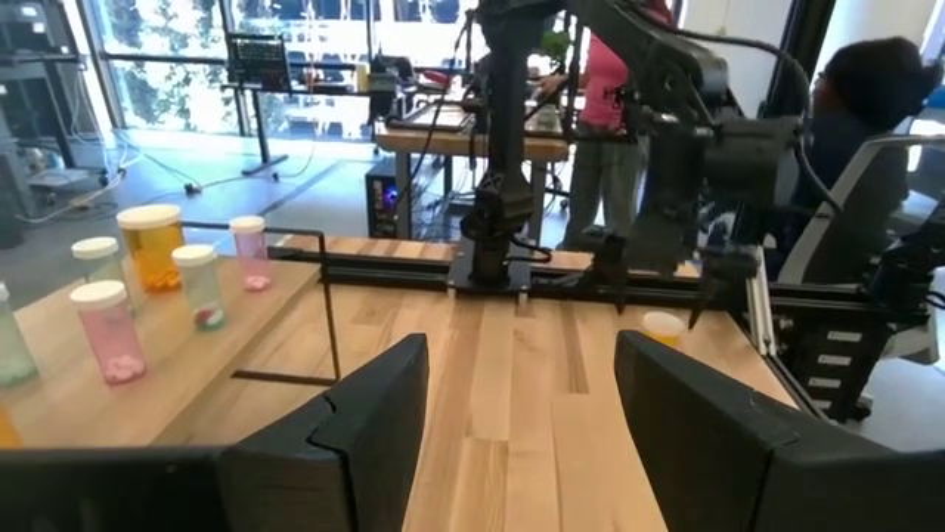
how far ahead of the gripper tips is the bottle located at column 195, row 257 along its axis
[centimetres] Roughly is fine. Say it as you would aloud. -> Twenty-two centimetres.
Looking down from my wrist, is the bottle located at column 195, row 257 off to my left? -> Yes.
